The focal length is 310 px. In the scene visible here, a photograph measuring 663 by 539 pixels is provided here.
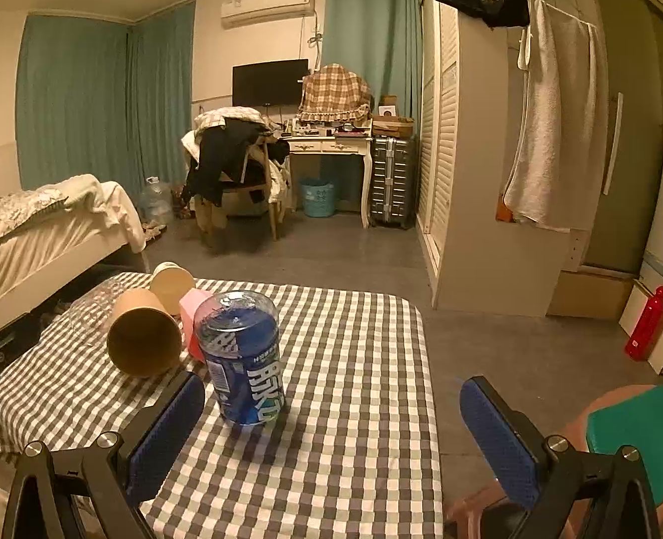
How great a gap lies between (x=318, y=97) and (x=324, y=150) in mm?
563

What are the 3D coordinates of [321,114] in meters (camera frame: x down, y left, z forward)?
(-1.286, 0.088, 2.327)

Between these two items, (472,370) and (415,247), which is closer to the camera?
(472,370)

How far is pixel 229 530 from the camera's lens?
154mm

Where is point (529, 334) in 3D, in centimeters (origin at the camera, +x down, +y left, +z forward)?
(28.3, -89.9, 116.5)

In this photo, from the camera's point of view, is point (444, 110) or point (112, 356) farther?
point (444, 110)

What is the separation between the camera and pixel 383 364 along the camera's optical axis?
331 mm

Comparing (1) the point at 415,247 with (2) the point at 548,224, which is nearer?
(2) the point at 548,224

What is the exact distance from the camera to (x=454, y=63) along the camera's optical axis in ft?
4.126

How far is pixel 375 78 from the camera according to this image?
228.6 cm

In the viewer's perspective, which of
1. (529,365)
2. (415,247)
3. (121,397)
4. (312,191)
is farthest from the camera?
(312,191)

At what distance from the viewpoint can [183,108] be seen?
8.990 ft

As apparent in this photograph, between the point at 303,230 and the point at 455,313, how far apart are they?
4.570ft

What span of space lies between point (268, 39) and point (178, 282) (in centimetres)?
290.9

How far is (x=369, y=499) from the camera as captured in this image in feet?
0.611

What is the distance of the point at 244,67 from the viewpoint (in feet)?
7.796

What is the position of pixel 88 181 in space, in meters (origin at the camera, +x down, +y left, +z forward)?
(-0.466, 1.234, 1.156)

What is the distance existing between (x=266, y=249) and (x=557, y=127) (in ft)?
5.900

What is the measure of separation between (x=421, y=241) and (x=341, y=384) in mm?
1854

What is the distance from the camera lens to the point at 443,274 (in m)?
1.296

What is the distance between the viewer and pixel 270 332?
23.6cm

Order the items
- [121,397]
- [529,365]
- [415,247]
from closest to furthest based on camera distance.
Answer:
[121,397], [529,365], [415,247]

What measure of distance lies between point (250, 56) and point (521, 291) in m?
2.940
